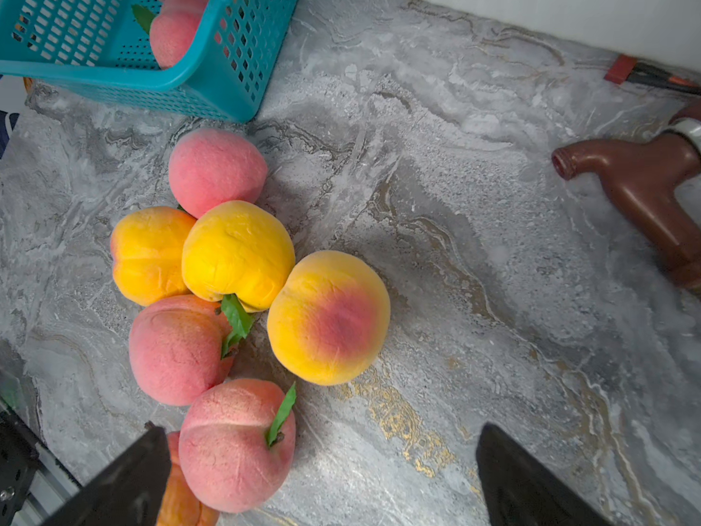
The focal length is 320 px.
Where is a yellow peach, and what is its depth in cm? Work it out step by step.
Position in the image: (328, 317)
Edge pixels: (297, 375), (364, 262)
Apparent size = sqrt((364 - 297)^2 + (375 - 262)^2) = 131 px
Physical size ≈ 7.3 cm
Depth = focal length * physical size / apparent size = 320 * 7.3 / 131 = 17.8 cm
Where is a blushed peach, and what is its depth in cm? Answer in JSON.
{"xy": [237, 472], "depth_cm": 18.2}
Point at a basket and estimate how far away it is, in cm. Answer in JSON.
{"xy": [65, 35], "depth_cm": 39.9}
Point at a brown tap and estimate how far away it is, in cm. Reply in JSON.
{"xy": [636, 174], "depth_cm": 17.6}
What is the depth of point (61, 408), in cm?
35.0
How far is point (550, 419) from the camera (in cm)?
18.8
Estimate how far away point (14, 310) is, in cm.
41.9
